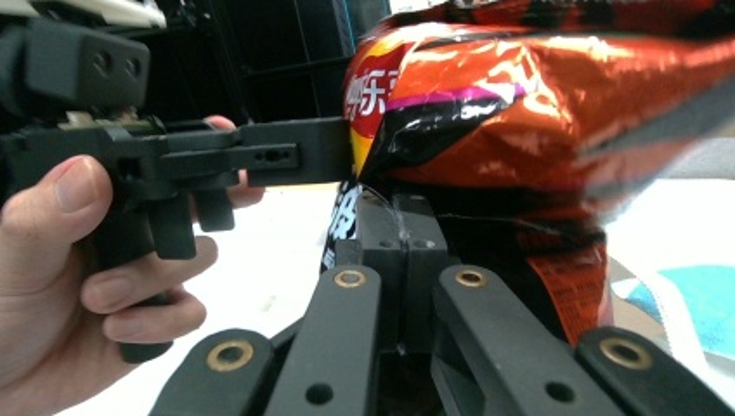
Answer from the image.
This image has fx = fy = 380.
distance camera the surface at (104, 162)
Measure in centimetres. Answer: Approx. 12.9cm
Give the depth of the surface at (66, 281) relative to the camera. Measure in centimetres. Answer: Approx. 15.0cm
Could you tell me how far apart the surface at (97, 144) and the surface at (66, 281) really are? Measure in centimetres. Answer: Approx. 6.1cm
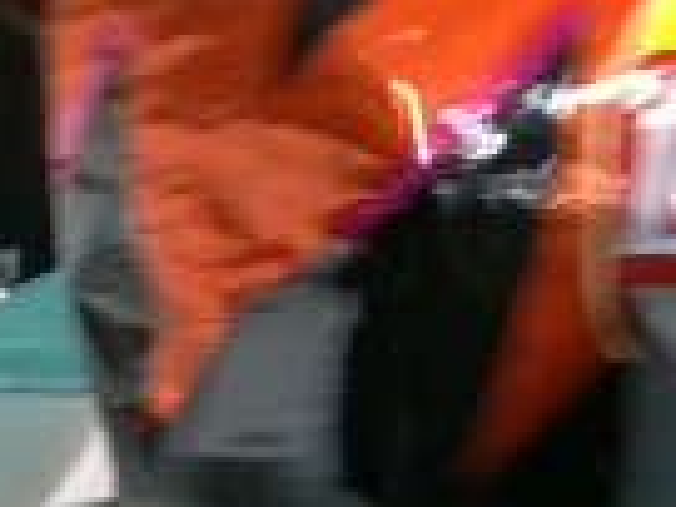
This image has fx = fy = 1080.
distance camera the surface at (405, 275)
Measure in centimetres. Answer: Approx. 12.7cm
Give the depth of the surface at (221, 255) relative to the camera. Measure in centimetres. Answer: Approx. 13.7cm
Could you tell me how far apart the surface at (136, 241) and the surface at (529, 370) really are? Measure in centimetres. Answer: Approx. 5.4cm
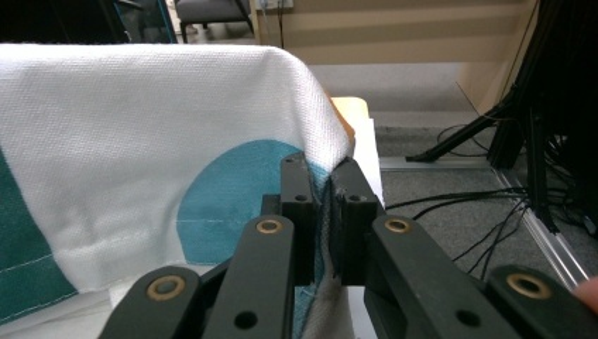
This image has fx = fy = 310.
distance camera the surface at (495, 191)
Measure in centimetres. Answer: Approx. 119.5cm
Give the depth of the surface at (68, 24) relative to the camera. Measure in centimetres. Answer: Approx. 121.5cm
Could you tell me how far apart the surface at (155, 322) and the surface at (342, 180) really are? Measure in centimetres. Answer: Approx. 6.0cm
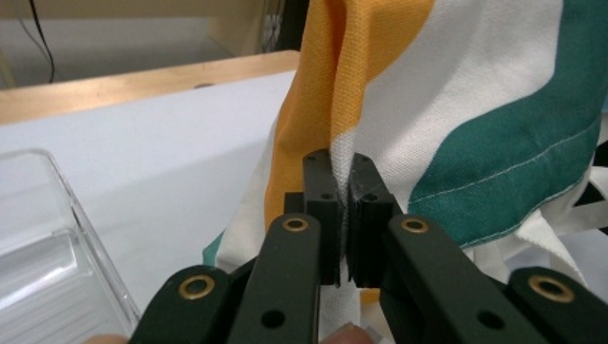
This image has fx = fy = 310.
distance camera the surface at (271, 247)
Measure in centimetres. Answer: Approx. 6.6cm
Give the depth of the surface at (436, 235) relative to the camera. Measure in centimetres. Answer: Approx. 6.9cm
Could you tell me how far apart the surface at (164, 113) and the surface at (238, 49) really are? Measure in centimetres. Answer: Approx. 178.5cm
